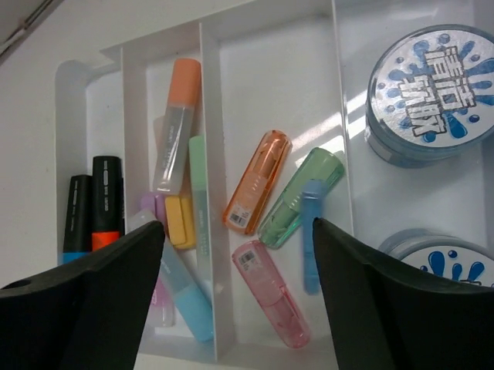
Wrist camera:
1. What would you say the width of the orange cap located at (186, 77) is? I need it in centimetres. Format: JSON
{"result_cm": 2.5}
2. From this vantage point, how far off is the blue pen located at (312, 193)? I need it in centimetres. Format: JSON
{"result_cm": 22.6}
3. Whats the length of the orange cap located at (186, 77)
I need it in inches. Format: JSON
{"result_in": 1.6}
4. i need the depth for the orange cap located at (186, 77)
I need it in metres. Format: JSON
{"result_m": 0.261}
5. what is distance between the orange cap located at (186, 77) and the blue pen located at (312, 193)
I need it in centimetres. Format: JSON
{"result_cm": 14.6}
